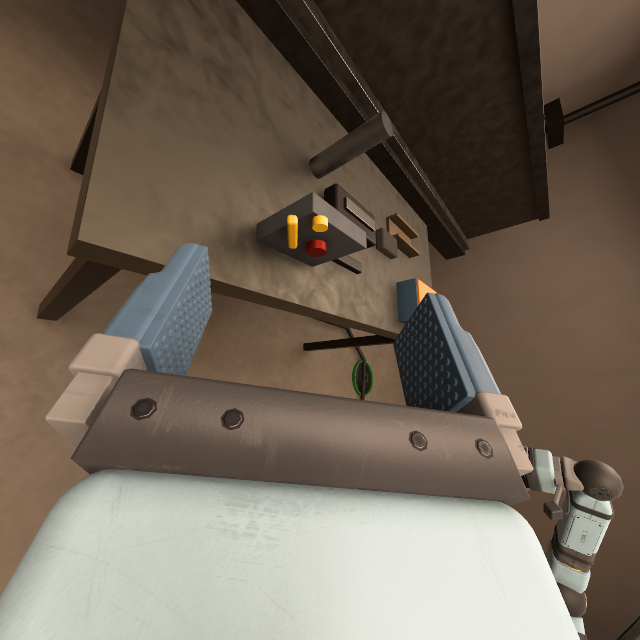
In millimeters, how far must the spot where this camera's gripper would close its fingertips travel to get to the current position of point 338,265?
694

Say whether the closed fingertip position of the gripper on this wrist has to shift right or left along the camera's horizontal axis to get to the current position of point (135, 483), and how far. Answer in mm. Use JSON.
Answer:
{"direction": "left", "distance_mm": 30}

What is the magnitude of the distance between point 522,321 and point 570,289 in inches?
17.45

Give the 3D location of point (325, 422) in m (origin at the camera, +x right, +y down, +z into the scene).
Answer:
(0.001, 0.024, 0.064)

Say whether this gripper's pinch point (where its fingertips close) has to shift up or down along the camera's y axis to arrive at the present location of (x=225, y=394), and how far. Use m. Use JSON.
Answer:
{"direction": "down", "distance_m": 0.025}

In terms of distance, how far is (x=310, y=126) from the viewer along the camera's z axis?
2.602ft

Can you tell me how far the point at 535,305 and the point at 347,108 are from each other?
8.304ft

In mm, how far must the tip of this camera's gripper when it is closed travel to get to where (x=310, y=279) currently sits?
576

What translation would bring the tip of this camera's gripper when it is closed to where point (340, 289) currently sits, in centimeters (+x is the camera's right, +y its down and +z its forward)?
(6.1, -7.9, 66.6)

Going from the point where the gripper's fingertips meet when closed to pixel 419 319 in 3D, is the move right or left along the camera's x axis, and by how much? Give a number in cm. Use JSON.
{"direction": "right", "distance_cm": 4.8}

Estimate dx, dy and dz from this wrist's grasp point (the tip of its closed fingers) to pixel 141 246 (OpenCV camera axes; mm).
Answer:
(-260, -100, 278)

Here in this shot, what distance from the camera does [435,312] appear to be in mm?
116

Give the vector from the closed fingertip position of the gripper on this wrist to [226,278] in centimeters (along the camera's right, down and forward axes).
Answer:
(-17.0, -6.8, 38.2)

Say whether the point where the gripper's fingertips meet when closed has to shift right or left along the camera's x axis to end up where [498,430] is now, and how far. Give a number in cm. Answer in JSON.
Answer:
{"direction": "right", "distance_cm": 5.0}

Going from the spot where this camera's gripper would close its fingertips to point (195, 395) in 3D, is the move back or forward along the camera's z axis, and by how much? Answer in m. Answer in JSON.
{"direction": "back", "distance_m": 0.070}

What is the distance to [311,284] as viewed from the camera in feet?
2.295

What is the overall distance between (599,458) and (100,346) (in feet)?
10.646

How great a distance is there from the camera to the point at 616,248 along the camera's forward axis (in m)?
2.299

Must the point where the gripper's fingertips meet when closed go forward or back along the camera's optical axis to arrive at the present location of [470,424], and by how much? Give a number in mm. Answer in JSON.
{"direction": "back", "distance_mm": 58}

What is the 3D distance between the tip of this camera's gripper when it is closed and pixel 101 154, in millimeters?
453
